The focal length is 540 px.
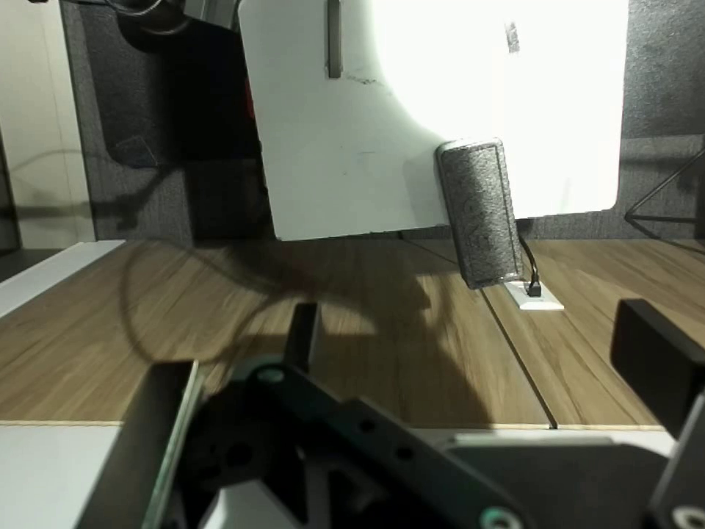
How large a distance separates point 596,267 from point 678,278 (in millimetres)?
173

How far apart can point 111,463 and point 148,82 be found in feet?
1.579

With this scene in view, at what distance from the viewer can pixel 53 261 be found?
1.428 m

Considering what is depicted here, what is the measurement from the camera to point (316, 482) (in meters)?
0.097

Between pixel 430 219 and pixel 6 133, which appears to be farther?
pixel 6 133

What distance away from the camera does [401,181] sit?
466mm

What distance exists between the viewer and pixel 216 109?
1.661 ft

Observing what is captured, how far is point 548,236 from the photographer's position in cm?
151.0

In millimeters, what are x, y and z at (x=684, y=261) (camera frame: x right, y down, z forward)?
(821, -8, 1302)

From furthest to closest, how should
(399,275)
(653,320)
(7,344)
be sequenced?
1. (399,275)
2. (7,344)
3. (653,320)

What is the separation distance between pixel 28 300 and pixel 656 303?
4.241 feet

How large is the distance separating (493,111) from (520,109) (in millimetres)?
22

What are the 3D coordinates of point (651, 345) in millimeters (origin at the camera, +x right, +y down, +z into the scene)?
(77, 21, 137)

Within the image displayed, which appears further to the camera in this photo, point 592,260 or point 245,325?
point 592,260

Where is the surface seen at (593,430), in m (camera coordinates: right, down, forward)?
(0.304, 0.209, 0.668)

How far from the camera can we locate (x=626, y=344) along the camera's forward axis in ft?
0.495

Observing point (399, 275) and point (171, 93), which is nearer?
point (171, 93)

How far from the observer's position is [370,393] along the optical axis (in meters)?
0.766

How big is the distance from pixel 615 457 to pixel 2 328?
45.65 inches

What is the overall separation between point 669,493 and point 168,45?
0.519 m

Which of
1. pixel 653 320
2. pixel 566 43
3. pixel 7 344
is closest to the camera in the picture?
pixel 653 320

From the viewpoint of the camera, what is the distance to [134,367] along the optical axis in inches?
33.88

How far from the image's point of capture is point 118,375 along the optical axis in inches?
33.13
